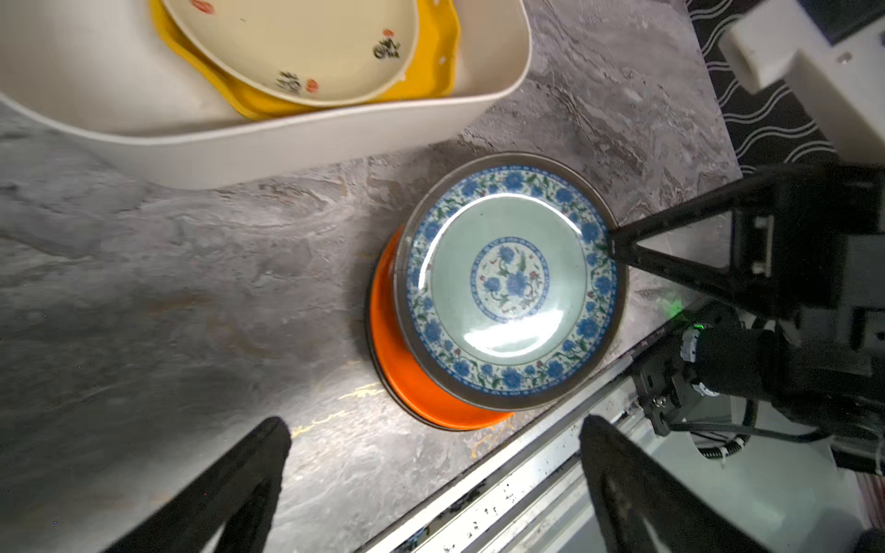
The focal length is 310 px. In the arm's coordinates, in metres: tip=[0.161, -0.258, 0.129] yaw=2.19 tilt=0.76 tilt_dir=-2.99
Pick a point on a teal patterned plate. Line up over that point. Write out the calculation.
Teal patterned plate: pixel (511, 283)
Going straight down, the gripper lands at: (358, 380)
Error right in the image: about 0.086 m
Error up in the image: about 0.058 m
Image right, in the arm's axes = (cos(yaw), sin(yaw)) = (cos(2.19), sin(2.19)) = (-0.580, 0.814)
Image up, in the arm's axes = (-sin(yaw), cos(yaw)) = (-0.814, -0.580)
Move = error right * image right + error up * image up = 0.086 * (-0.580, 0.814) + 0.058 * (-0.814, -0.580) = (-0.097, 0.036) m
Goal = tip + move = (0.161, -0.258) + (-0.097, 0.036) = (0.064, -0.222) m
Length of the move = sqrt((-0.097)^2 + 0.036^2) = 0.103 m
Lined up before moving (within 0.02 m)? 0.103 >= 0.02, so no
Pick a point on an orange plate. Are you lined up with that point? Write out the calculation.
Orange plate: pixel (428, 400)
Going straight down, the gripper lands at: (358, 380)
Error right in the image: about 0.042 m
Error up in the image: about -0.012 m
Image right, in the arm's axes = (cos(yaw), sin(yaw)) = (cos(2.19), sin(2.19)) = (-0.580, 0.814)
Image up, in the arm's axes = (-sin(yaw), cos(yaw)) = (-0.814, -0.580)
Move = error right * image right + error up * image up = 0.042 * (-0.580, 0.814) + (-0.012) * (-0.814, -0.580) = (-0.015, 0.041) m
Goal = tip + move = (0.161, -0.258) + (-0.015, 0.041) = (0.146, -0.217) m
Length of the move = sqrt((-0.015)^2 + 0.041^2) = 0.044 m
Lined up (within 0.02 m)? 0.044 >= 0.02, so no
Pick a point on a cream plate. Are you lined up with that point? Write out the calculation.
Cream plate: pixel (327, 52)
Going straight down, the gripper lands at: (358, 380)
Error right in the image: about -0.033 m
Error up in the image: about 0.212 m
Image right, in the arm's axes = (cos(yaw), sin(yaw)) = (cos(2.19), sin(2.19)) = (-0.580, 0.814)
Image up, in the arm's axes = (-sin(yaw), cos(yaw)) = (-0.814, -0.580)
Move = error right * image right + error up * image up = -0.033 * (-0.580, 0.814) + 0.212 * (-0.814, -0.580) = (-0.153, -0.150) m
Goal = tip + move = (0.161, -0.258) + (-0.153, -0.150) = (0.008, -0.408) m
Length of the move = sqrt((-0.153)^2 + (-0.150)^2) = 0.214 m
Lined up (within 0.02 m)? 0.214 >= 0.02, so no
